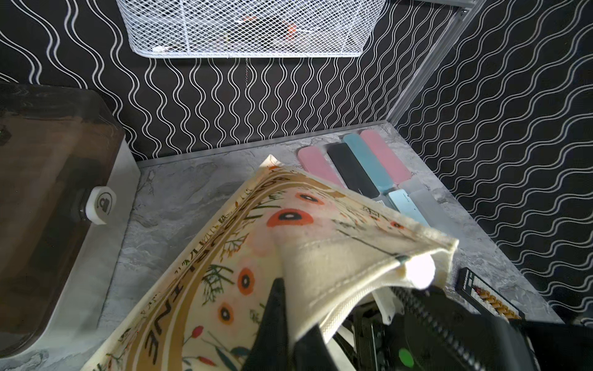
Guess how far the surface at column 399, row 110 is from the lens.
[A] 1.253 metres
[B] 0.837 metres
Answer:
B
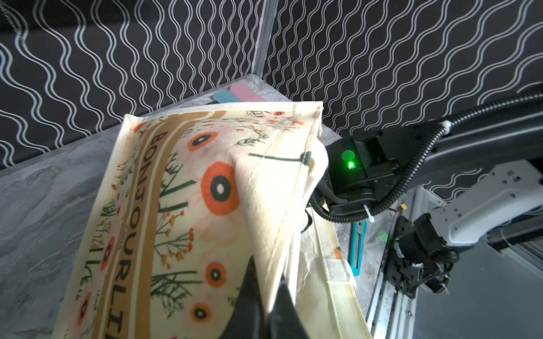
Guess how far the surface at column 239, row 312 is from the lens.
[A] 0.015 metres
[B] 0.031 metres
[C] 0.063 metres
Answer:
C
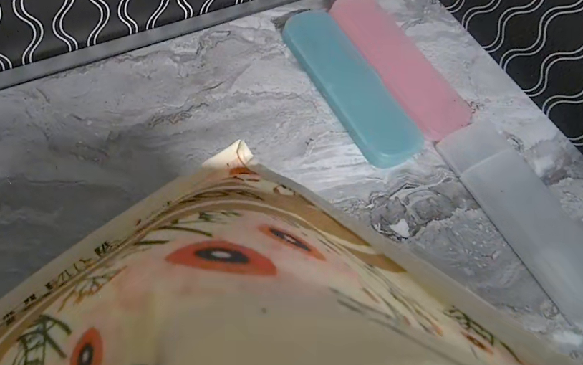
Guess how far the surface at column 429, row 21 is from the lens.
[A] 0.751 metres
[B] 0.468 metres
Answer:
A
